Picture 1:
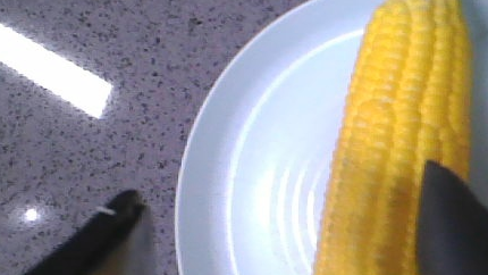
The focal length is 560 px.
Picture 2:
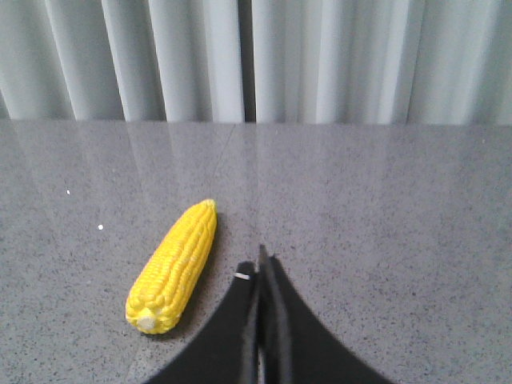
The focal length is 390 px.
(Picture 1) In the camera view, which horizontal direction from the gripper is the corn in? Right.
